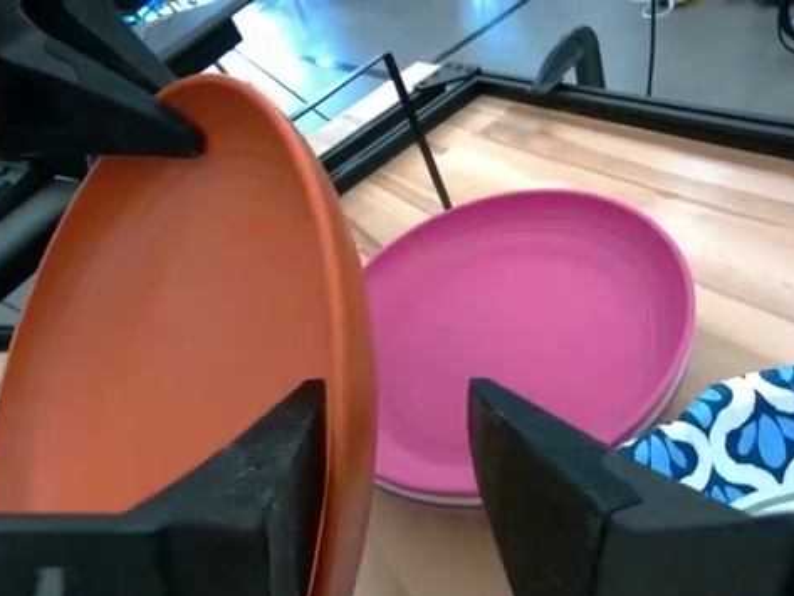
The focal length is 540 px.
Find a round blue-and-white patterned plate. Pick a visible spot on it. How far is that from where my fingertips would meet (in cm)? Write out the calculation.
Where the fingertips would meet: pixel (403, 399), depth ≈ 10.9 cm
Round blue-and-white patterned plate: pixel (786, 427), depth ≈ 19.1 cm
Ahead = object depth - fingertip depth = 19.1 - 10.9 = 8.2 cm
Right of the fingertips ≈ 14.5 cm
Down from the fingertips ≈ 2.4 cm
Total distance = √(ahead² + right² + down²) = √(8.2² + 14.5² + 2.4²) = 16.8 cm
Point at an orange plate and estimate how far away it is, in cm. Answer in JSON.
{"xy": [197, 309], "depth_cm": 18.1}
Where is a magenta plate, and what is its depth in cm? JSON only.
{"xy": [532, 294], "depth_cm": 30.3}
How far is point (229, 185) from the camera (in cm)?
17.3
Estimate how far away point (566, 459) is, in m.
0.07
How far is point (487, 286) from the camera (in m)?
0.32
